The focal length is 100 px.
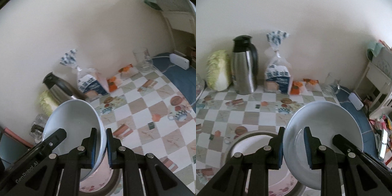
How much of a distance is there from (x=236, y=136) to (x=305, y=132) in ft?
1.00

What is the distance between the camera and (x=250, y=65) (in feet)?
1.25

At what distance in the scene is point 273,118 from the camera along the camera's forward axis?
0.38m

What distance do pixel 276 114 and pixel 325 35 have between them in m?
0.47

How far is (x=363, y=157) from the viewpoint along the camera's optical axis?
65 millimetres

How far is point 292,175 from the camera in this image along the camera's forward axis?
205 millimetres

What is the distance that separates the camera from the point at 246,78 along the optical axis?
403 millimetres

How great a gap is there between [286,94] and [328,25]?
436 mm

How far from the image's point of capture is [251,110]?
1.265 feet

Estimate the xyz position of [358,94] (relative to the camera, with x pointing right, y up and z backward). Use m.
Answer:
(0.554, 0.041, -0.705)

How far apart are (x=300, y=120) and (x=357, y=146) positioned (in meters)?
0.10

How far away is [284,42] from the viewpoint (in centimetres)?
42.8

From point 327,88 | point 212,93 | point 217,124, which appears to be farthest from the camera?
point 327,88

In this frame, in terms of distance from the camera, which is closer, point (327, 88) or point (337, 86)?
point (337, 86)

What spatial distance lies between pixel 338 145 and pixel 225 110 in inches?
17.18

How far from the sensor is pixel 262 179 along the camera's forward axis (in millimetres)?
43

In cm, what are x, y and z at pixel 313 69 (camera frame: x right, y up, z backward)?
(11.6, 17.2, -55.2)

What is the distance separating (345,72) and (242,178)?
0.71 m

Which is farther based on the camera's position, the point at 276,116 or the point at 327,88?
the point at 327,88

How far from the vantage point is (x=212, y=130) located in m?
0.27

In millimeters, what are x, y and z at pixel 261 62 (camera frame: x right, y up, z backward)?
(-173, 192, -482)

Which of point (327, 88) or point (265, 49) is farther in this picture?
point (327, 88)

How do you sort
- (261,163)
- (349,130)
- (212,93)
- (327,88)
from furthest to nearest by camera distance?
(327,88) > (212,93) > (349,130) > (261,163)
